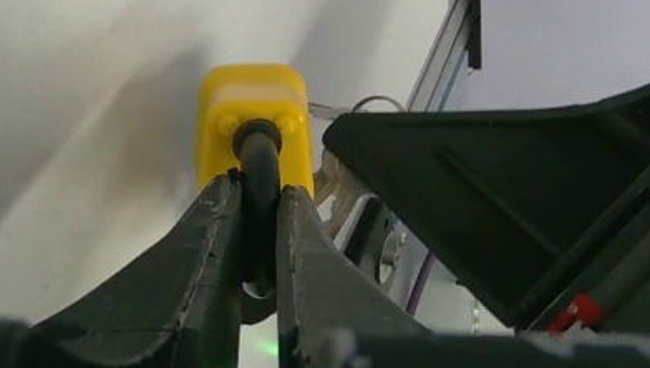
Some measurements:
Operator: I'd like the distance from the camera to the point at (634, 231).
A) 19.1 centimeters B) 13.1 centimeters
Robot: A
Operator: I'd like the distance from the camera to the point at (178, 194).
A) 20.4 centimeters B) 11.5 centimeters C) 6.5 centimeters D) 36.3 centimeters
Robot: A
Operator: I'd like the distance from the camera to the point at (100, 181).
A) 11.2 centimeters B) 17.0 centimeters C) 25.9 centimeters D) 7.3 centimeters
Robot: B
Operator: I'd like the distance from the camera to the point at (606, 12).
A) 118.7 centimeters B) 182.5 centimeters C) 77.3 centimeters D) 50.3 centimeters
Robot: D
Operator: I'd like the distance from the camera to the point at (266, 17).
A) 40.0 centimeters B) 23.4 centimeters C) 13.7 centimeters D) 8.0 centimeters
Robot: B
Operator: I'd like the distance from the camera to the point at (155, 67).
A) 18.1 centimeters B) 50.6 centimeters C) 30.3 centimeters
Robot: A
